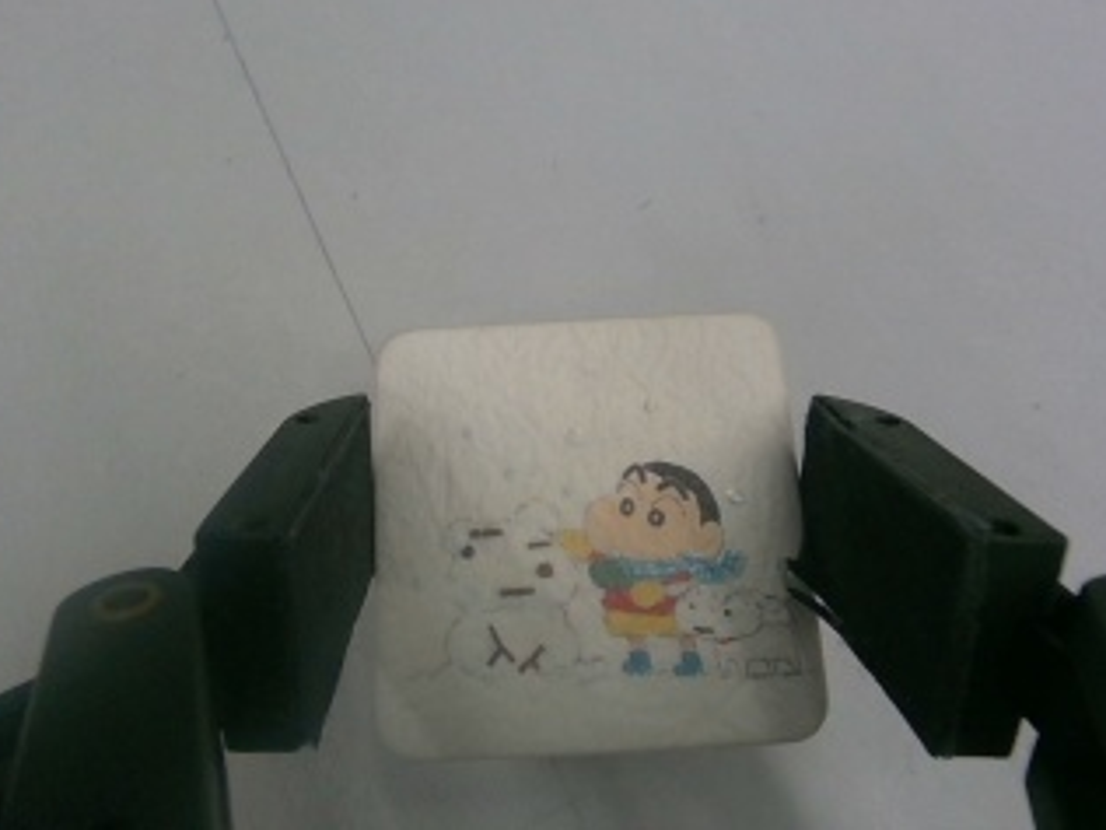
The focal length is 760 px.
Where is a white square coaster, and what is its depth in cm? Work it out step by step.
Pixel: (596, 628)
Edges: (581, 322), (604, 752)
Size in pixels = sqrt((604 - 581)^2 + (752 - 322)^2) = 431 px
True size: about 4.9 cm
Depth = focal length * true size / size in pixels = 760 * 4.9 / 431 = 8.6 cm
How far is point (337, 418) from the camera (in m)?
0.090
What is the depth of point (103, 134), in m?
0.171
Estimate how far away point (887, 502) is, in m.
0.075
